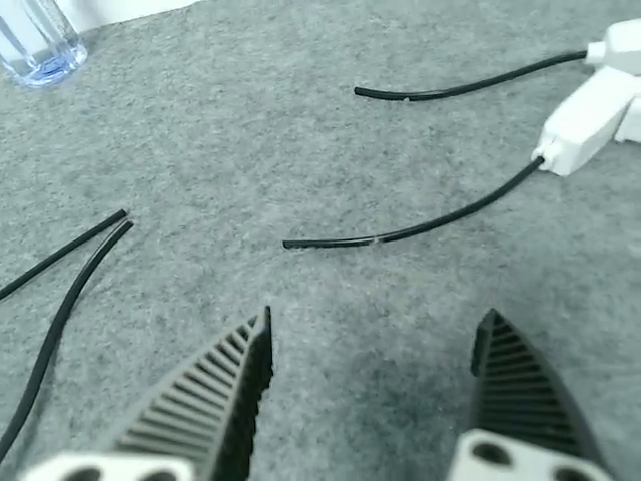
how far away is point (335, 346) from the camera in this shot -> Close to 19.1 cm.
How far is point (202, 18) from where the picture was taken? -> It's 38.2 cm away.
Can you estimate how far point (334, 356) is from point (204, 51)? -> Approximately 26.9 cm.
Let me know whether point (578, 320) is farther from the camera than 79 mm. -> yes
